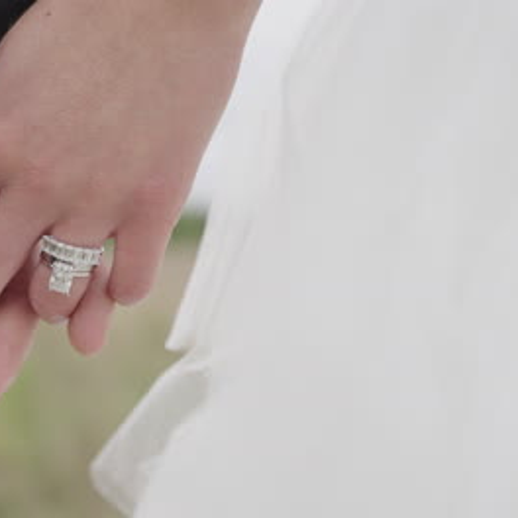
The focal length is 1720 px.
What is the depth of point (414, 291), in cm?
51.9
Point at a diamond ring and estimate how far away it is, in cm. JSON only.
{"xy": [67, 261], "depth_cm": 57.5}
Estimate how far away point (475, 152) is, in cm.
52.5
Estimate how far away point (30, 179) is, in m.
0.558
